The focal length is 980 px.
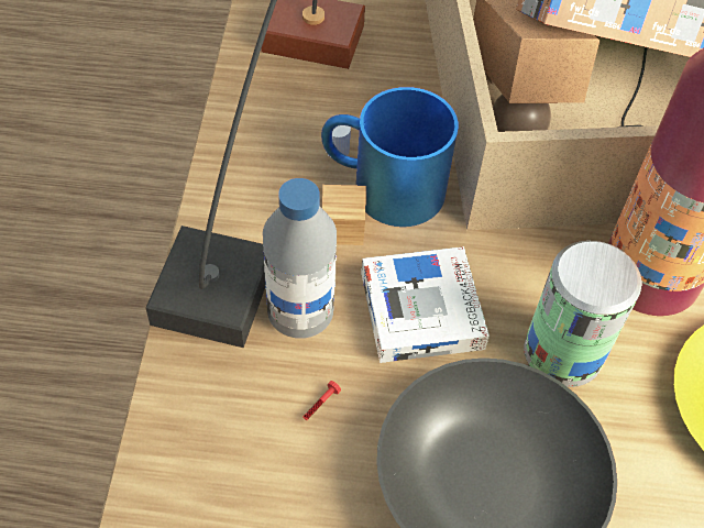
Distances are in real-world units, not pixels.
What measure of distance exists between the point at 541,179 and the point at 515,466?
247 millimetres

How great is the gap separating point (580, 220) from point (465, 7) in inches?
8.71

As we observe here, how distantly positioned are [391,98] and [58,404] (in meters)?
0.991

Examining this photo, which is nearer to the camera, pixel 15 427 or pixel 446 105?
pixel 446 105

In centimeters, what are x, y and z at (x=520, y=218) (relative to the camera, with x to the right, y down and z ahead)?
(15.3, -4.1, 89.2)

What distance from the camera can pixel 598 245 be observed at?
744 mm

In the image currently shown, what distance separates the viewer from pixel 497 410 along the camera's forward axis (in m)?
0.787

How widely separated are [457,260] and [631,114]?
273 millimetres

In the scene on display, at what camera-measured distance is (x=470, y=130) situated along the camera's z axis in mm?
866

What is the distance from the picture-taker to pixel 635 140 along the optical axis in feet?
2.675

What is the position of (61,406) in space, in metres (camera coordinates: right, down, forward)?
(-0.488, 0.239, 1.619)

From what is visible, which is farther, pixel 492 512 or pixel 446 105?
pixel 446 105

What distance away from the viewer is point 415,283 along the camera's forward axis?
0.836 metres

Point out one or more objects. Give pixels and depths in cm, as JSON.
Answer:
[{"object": "bowl", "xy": [494, 451], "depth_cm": 77.3}, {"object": "bottle", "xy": [299, 262], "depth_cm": 73.7}, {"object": "can", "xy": [582, 311], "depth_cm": 71.7}, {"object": "mug", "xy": [405, 134], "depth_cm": 91.8}]

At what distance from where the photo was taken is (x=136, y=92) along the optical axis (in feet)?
6.672

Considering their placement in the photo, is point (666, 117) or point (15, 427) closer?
point (666, 117)

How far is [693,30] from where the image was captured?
88.2 centimetres

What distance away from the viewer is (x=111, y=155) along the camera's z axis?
1.934 meters
